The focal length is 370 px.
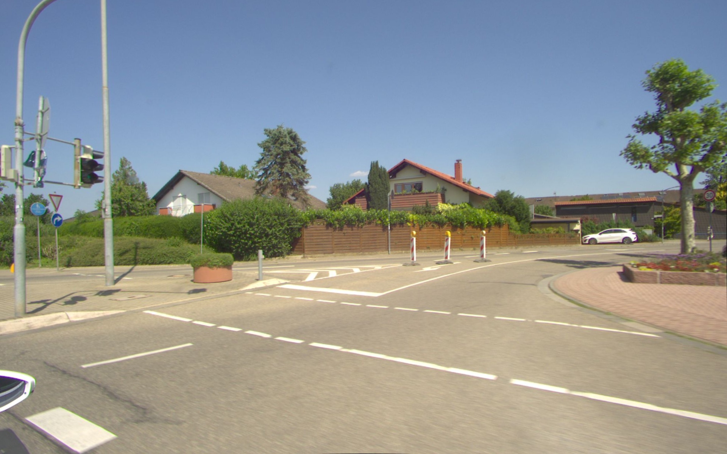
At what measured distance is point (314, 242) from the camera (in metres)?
21.9

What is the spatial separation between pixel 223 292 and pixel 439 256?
15263 mm

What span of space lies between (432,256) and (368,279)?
1072 cm

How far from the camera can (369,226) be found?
76.4 feet

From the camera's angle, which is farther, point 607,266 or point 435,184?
point 435,184

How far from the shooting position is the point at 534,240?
94.9 feet

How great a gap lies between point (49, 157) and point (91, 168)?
3.87 feet

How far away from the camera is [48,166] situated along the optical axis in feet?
22.2

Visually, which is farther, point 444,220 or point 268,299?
point 444,220

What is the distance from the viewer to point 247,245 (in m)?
20.2

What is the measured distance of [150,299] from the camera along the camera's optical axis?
8.86 metres

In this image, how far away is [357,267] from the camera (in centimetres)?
1654

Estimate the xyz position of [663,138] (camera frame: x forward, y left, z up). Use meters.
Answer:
(15.17, -12.25, 3.76)

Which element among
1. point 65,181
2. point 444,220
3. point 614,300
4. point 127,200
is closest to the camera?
point 65,181

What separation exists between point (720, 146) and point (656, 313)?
33.3 ft

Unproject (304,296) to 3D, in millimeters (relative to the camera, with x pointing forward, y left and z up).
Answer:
(9432, 1513, -1525)

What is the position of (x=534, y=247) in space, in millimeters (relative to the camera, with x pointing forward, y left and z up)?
(28873, -13216, -1054)

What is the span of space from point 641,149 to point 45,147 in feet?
63.1

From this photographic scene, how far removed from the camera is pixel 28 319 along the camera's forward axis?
251 inches

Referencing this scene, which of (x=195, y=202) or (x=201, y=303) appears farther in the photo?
(x=195, y=202)

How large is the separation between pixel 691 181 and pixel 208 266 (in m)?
17.6

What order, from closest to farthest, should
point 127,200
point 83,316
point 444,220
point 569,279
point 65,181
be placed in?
1. point 83,316
2. point 65,181
3. point 569,279
4. point 444,220
5. point 127,200

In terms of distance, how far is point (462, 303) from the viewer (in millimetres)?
8354
